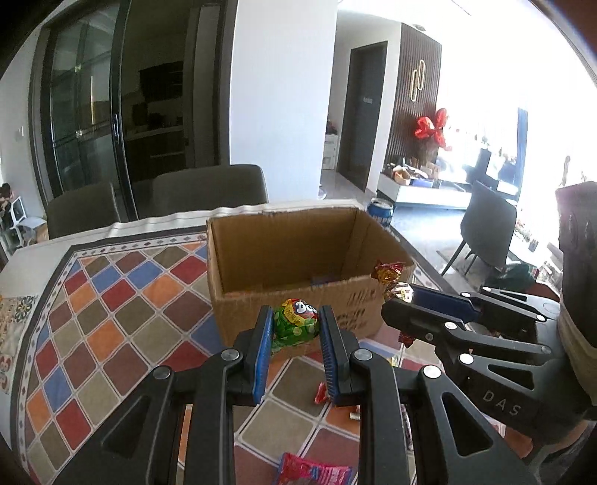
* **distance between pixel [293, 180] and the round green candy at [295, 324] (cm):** 143.9
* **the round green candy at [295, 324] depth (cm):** 11.0
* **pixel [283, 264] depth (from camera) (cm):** 37.1
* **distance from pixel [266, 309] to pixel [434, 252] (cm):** 217.6
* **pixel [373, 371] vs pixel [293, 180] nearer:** pixel [373, 371]
